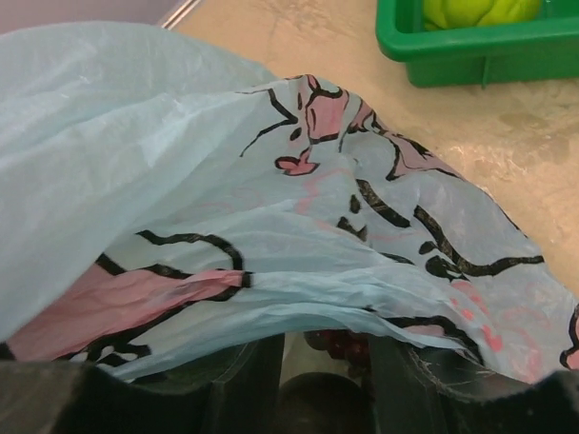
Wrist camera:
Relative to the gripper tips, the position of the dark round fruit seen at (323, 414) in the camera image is lower.
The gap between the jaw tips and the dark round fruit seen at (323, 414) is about 3in.
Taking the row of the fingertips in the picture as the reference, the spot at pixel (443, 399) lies below it.
